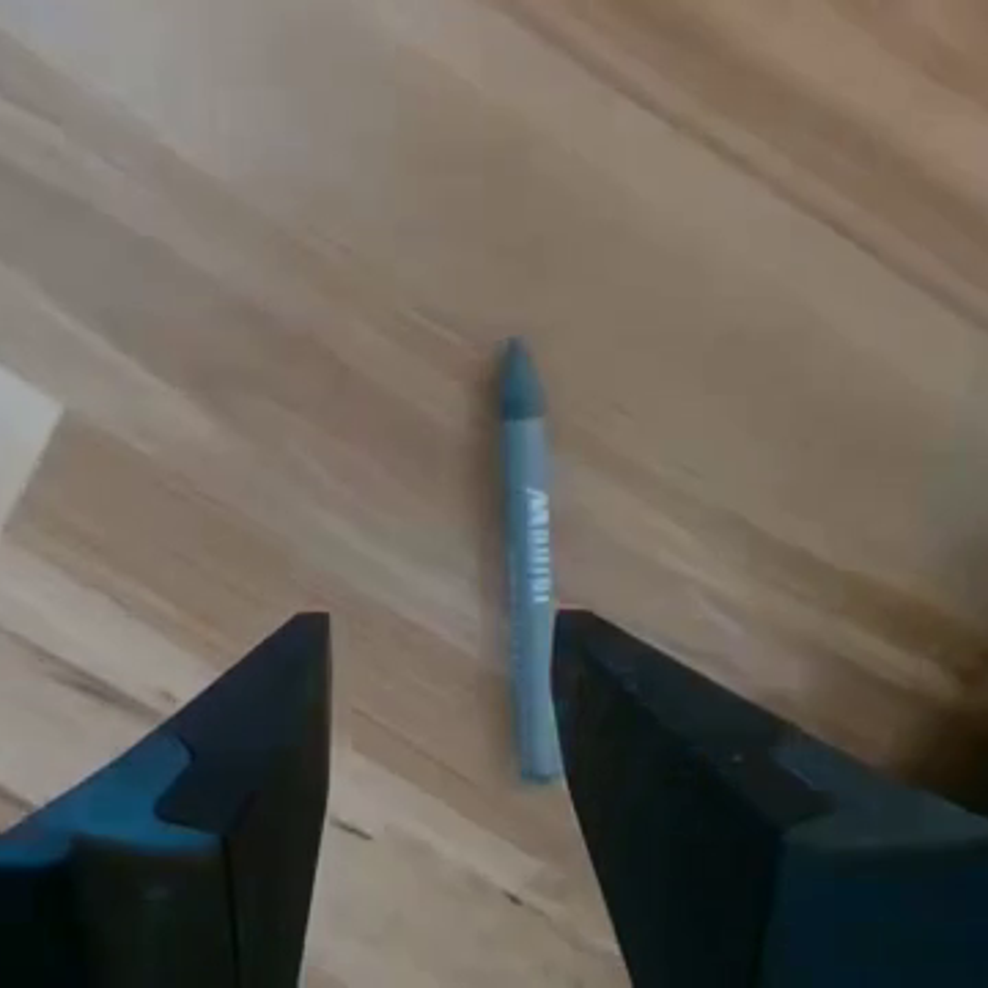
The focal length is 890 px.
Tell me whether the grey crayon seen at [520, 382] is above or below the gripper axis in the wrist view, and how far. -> Up 1.9 cm.
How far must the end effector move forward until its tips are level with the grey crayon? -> 6.1 cm.
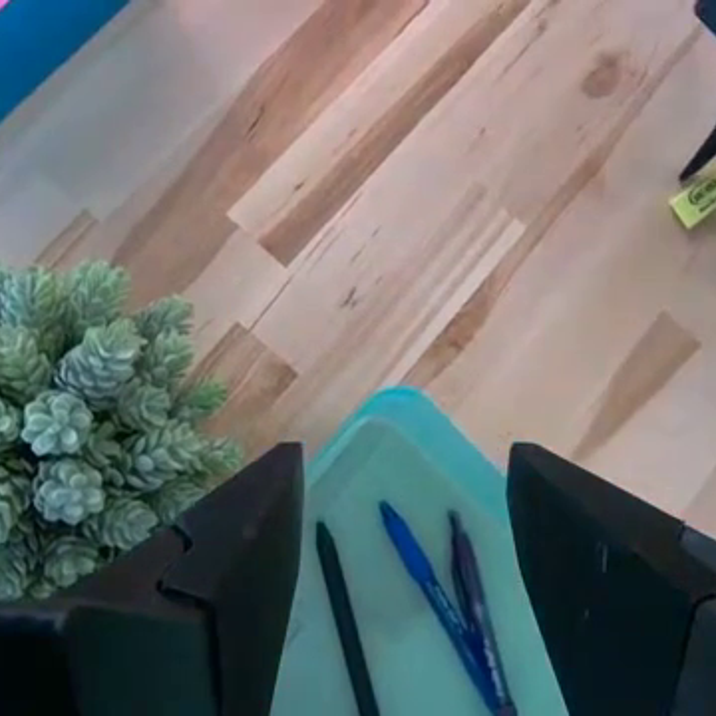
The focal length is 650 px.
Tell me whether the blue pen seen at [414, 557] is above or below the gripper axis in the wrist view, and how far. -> Down 15.9 cm.
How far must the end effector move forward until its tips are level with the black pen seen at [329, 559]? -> 18.7 cm.
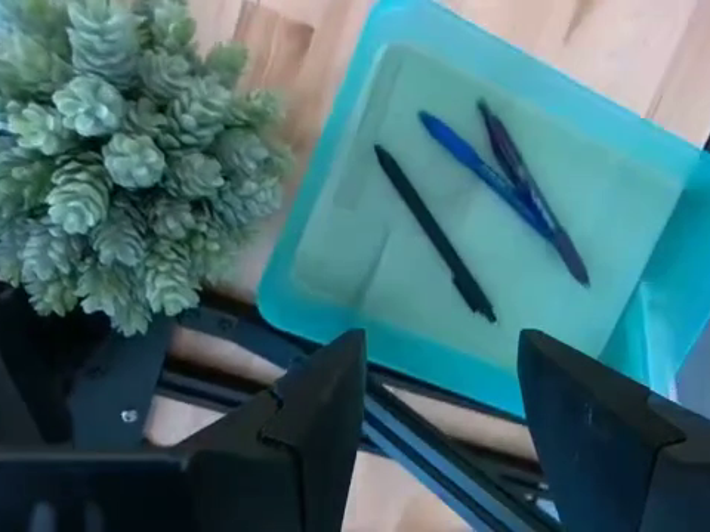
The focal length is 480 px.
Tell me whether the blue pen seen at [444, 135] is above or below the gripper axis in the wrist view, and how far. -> Up 3.2 cm.
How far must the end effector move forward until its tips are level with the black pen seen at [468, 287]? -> 21.9 cm.
